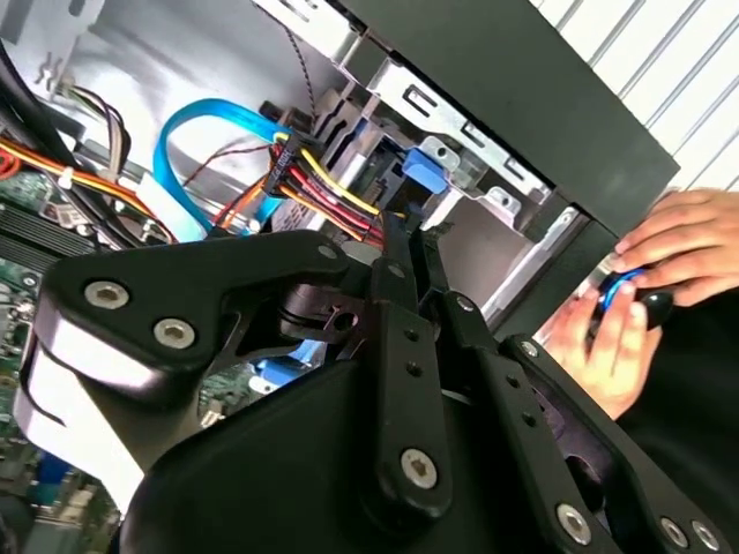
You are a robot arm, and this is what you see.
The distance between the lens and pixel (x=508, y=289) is 0.194 m.
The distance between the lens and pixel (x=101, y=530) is 0.352 m.
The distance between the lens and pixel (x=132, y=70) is 0.270 m.
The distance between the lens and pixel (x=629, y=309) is 0.386 m.
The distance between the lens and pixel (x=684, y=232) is 0.374 m.
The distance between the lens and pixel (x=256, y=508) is 0.056 m.
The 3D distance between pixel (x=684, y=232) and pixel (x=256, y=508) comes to 0.425 m.
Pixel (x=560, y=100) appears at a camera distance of 0.152 m.
